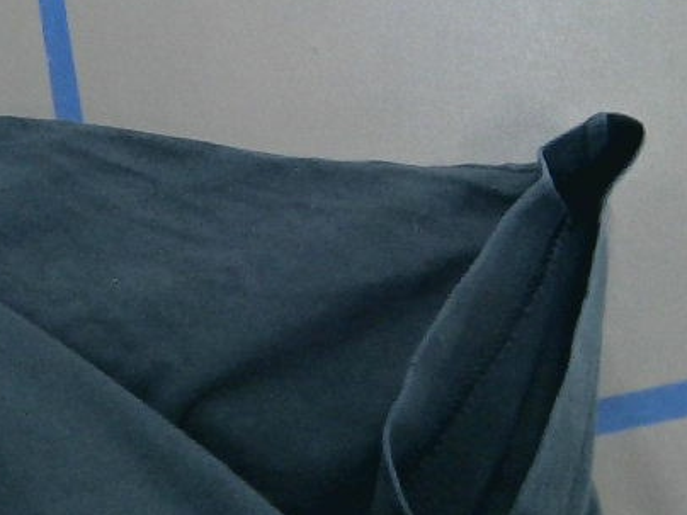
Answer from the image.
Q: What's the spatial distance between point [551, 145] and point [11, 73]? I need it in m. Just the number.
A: 0.192
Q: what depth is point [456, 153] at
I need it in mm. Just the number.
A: 258
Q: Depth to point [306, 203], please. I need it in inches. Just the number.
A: 9.9
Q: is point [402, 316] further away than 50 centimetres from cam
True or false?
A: false
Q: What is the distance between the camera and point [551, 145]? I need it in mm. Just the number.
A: 250
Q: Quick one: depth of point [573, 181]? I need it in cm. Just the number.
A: 24.2
